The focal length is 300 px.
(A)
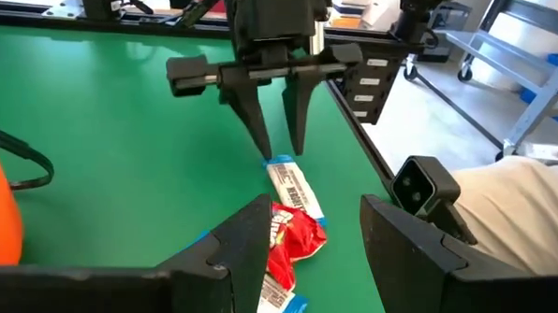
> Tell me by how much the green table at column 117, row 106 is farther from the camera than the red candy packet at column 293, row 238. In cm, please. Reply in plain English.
Looks like 13.2 cm.
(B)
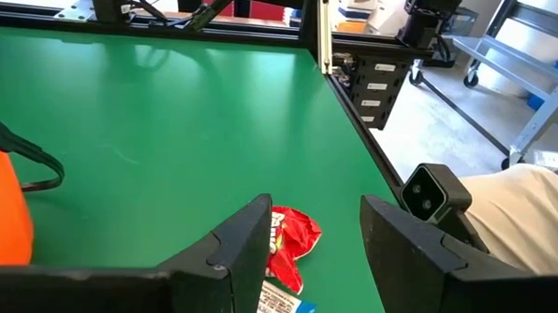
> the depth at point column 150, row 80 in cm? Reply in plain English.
Somewhere near 41.9 cm.
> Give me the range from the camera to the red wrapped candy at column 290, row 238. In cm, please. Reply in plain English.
22.1 cm.
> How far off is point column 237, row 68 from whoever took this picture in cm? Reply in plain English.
I'd say 48.7 cm.
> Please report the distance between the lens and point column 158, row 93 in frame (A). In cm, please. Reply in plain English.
It's roughly 39.2 cm from the lens.
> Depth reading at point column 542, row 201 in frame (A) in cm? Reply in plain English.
Somewhere near 40.8 cm.
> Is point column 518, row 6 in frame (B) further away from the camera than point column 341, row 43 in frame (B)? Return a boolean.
True
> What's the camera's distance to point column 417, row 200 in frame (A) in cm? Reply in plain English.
Its depth is about 26.1 cm.
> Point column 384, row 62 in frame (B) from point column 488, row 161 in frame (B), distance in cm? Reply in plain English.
About 160.6 cm.
